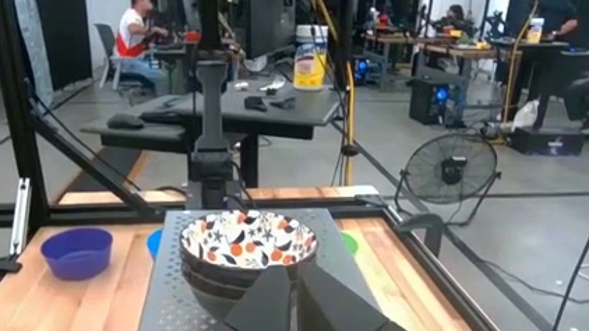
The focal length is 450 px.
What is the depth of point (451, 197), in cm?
288.5
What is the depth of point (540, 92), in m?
4.256
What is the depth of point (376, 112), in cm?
543.4
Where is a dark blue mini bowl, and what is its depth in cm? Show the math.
Pixel: (76, 239)
Edge pixels: (42, 254), (109, 254)
Apparent size = 109 − 42 = 67 px
True size ≈ 11.7 cm
Depth = focal length × true size ÷ apparent size = 450 × 11.7 ÷ 67 = 78.6 cm
